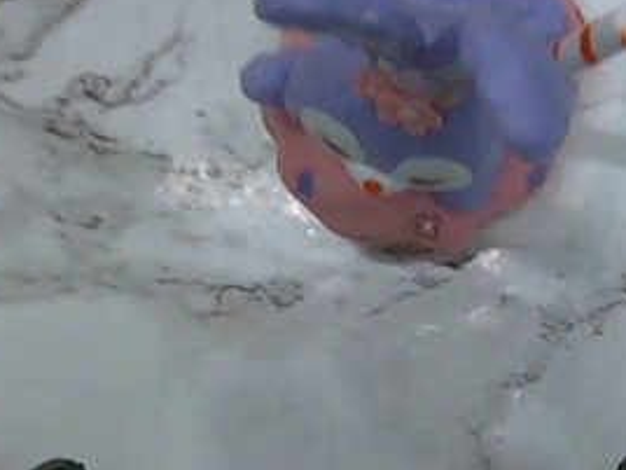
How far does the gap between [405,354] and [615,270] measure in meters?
0.04

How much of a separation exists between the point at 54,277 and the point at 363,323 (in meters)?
0.07

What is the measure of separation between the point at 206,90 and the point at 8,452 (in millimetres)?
89

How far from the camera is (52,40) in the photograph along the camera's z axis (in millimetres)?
212

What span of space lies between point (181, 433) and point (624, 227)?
0.10 m

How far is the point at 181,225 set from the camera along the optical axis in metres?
0.20

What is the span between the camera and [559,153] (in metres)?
0.18

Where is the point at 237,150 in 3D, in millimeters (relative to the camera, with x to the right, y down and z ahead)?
(-16, -17, 197)

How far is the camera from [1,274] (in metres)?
0.21

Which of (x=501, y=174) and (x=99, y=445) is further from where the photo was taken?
(x=99, y=445)

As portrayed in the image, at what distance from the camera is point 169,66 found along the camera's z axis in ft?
0.67

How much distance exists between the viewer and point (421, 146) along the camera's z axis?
13.7cm

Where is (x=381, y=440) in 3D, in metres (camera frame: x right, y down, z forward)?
(0.014, 0.041, 0.181)

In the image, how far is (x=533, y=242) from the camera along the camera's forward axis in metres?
0.18

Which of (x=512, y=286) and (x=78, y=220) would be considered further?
(x=78, y=220)

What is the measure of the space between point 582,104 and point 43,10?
118 mm

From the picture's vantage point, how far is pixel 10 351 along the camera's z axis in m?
0.20

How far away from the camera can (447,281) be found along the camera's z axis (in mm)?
183

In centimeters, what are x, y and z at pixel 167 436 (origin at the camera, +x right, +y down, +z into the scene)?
(-3.1, 4.2, 19.2)

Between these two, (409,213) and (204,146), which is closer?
(409,213)
